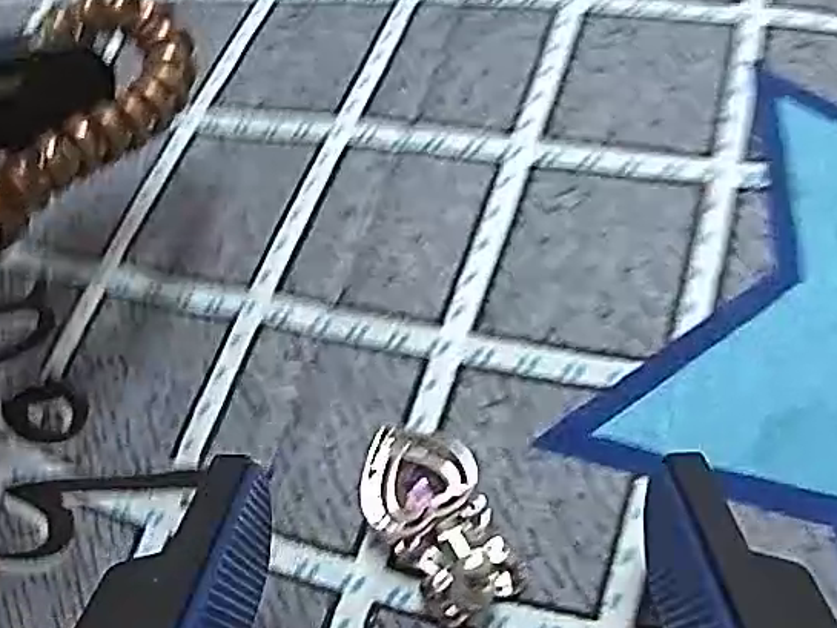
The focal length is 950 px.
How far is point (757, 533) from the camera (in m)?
0.131
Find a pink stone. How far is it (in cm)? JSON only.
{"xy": [441, 522], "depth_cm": 14.1}
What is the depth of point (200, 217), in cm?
19.1
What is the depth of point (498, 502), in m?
0.143
